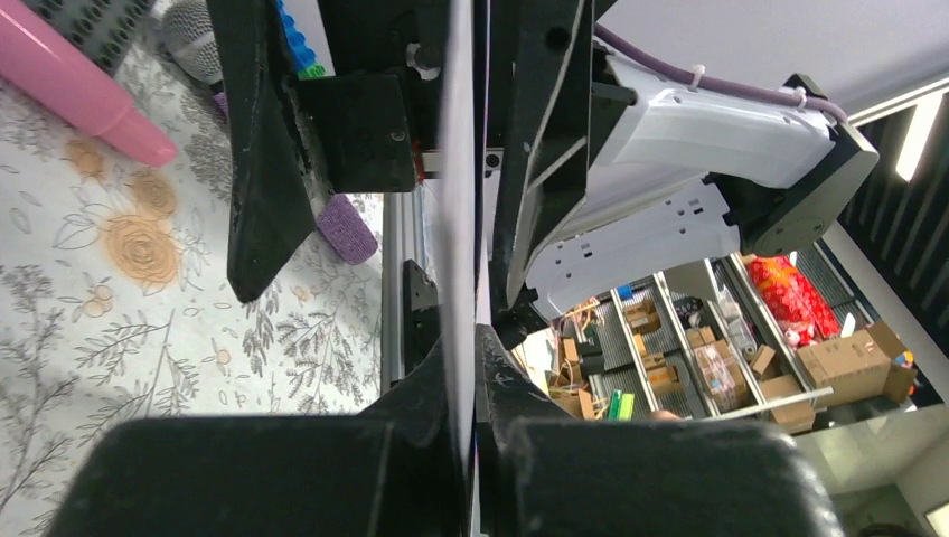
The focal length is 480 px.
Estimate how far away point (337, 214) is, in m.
0.432
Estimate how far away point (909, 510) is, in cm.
354.1
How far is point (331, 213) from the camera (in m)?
0.429
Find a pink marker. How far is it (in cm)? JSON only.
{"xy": [44, 66], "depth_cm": 23.0}
